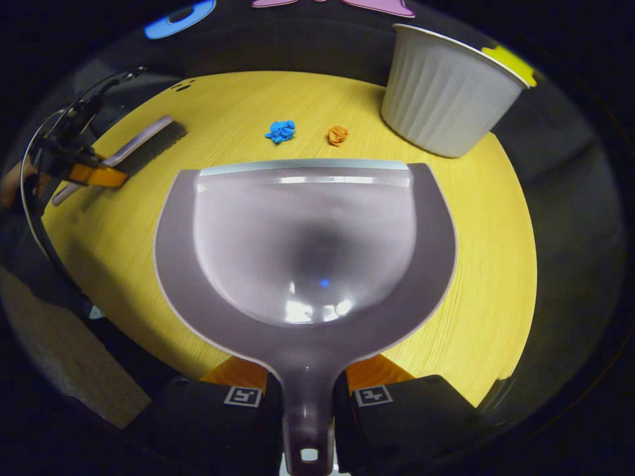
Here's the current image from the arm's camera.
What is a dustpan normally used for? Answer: It is used to collect dust and small bits of rubbish that are swept up with a brush.
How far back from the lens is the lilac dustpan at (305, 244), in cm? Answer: around 16.2 cm
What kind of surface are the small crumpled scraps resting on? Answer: They are resting on a yellow tabletop with a curved edge.
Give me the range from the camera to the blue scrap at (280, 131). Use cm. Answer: around 25.7 cm
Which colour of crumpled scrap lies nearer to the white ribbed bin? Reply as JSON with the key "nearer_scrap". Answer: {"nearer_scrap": "orange"}
